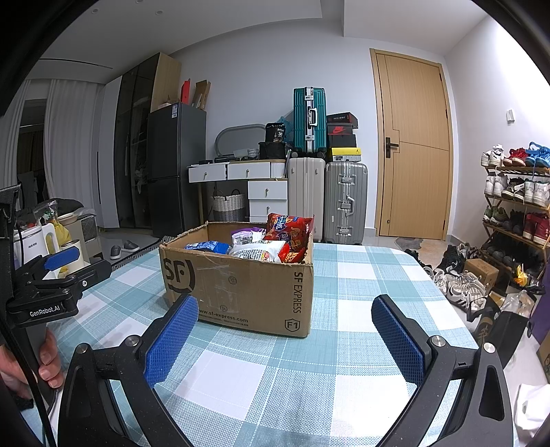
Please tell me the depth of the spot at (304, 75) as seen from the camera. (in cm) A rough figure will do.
176

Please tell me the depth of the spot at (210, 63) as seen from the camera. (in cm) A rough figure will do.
185

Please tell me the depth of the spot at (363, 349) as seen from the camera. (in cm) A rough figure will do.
21

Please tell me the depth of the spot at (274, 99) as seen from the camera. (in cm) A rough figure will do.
191

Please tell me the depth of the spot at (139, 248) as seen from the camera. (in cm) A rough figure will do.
174

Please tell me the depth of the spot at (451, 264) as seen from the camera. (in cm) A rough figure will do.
117

